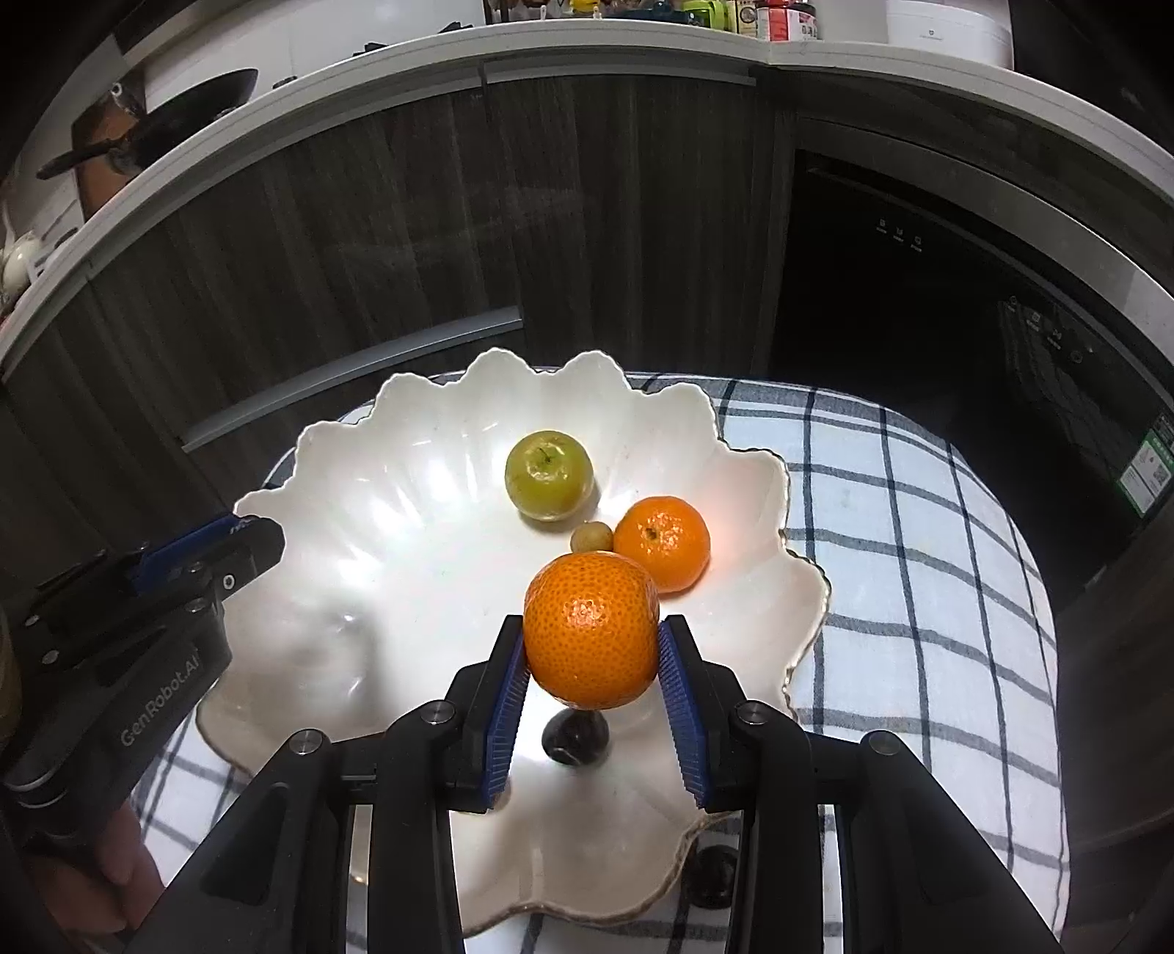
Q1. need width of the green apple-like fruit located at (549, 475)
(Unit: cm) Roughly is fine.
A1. About 5 cm.

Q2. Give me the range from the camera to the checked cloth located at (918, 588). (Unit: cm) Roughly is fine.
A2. Looks like 21 cm.

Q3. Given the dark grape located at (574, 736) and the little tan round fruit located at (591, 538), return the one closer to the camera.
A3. The dark grape sits closer.

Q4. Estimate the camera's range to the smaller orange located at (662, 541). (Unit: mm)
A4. 200 mm from the camera.

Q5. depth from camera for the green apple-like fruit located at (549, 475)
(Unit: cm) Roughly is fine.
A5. It's 23 cm away.

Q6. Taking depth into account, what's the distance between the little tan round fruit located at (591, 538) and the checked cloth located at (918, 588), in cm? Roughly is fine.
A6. It comes to 19 cm.

